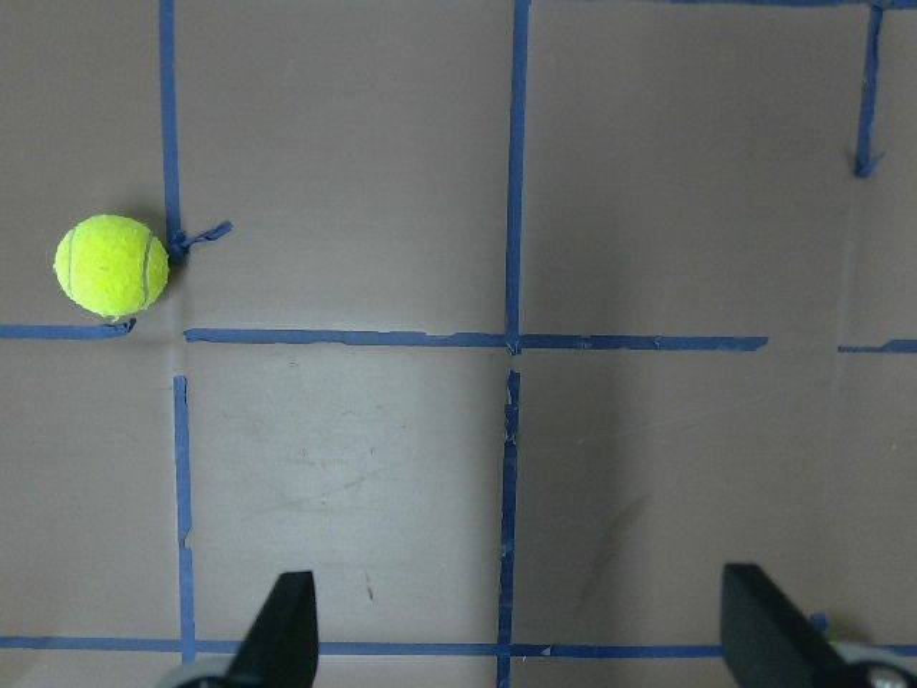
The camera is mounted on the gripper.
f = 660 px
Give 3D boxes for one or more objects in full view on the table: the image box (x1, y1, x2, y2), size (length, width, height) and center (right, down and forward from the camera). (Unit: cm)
- yellow tennis ball: [53, 215, 169, 318]; [6.0, 6.0, 6.2]; [-21.9, -5.2, 44.1] cm

